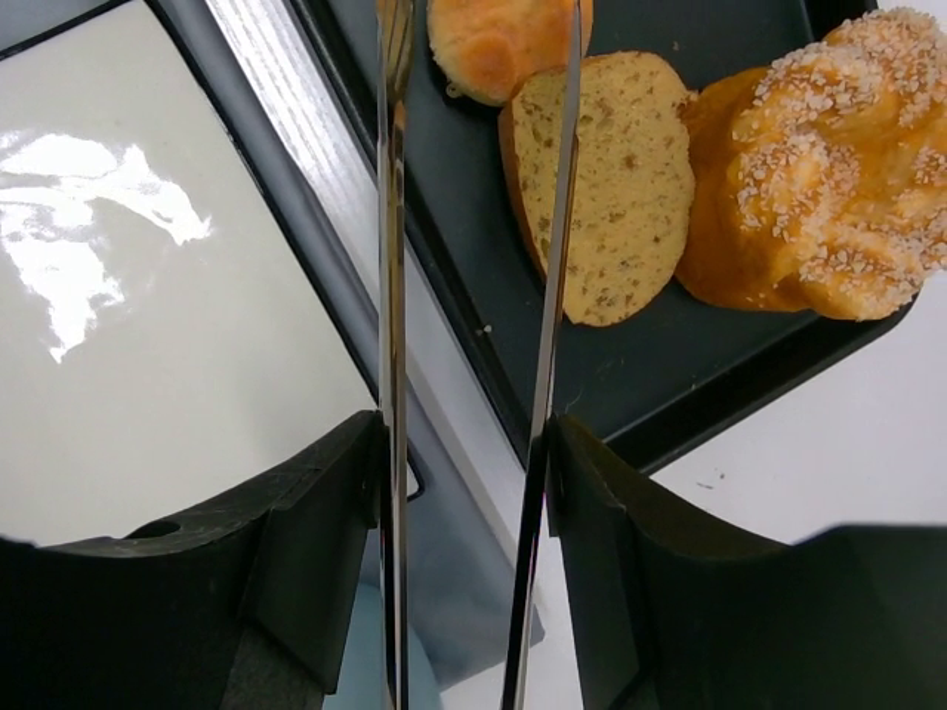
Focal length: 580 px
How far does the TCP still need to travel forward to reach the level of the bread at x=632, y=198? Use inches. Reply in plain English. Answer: That'd be 4.7 inches.
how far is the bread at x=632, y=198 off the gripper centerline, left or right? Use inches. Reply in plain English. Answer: Estimate: 2.5 inches to the right.
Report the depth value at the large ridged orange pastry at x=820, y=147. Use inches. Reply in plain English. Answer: Its depth is about 8.1 inches.
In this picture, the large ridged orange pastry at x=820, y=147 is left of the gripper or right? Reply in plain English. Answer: Right for the large ridged orange pastry at x=820, y=147.
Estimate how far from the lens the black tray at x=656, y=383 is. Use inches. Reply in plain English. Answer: Estimated at 11.7 inches.
